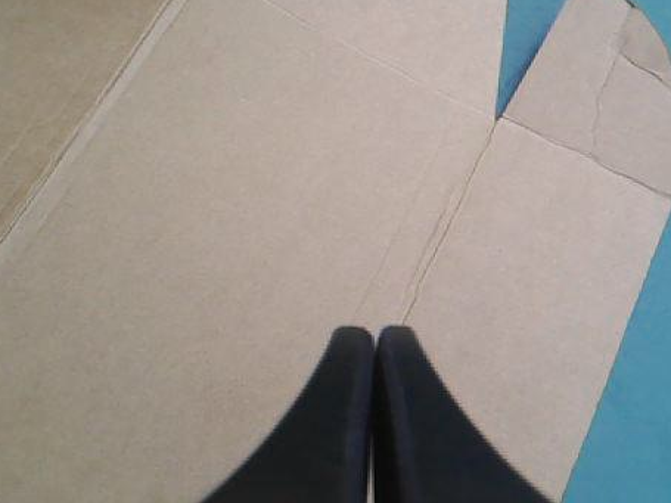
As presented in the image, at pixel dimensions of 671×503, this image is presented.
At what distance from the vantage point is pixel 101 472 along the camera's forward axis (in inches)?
12.81

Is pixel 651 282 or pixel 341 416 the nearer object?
pixel 341 416

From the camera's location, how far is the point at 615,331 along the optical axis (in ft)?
1.173

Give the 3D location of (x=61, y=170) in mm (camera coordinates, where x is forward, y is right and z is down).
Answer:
(358, -133, -40)

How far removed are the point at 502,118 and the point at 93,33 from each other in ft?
0.719

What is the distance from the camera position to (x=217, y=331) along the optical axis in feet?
1.128

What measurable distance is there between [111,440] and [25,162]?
13.8cm

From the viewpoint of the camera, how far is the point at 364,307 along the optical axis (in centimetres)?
35.1

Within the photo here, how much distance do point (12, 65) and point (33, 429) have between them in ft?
0.583

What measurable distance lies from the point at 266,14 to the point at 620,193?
0.695 ft

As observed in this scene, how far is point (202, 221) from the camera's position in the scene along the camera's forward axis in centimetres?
35.6

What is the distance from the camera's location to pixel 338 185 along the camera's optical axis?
36.7 centimetres

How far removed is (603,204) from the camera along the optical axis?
0.374 meters

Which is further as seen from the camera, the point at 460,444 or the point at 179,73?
the point at 179,73

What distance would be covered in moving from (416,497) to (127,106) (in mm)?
330

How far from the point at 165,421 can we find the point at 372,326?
101mm

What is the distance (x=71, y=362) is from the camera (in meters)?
0.336

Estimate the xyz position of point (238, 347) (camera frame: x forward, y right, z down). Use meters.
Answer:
(0.342, -0.044, 0.044)

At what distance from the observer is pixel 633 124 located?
0.388 m

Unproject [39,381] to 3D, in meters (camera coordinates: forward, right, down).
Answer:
(0.333, -0.129, 0.056)

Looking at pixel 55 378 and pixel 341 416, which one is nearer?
pixel 341 416
